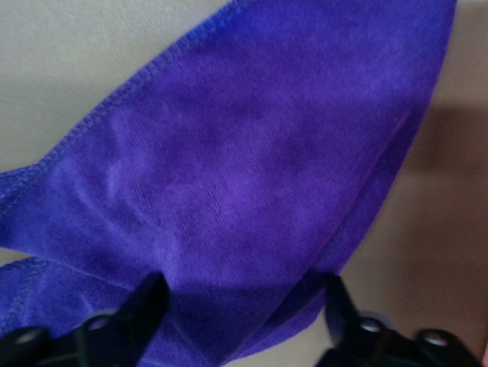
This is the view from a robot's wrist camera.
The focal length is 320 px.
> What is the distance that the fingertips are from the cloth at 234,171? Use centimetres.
roughly 6.6 centimetres
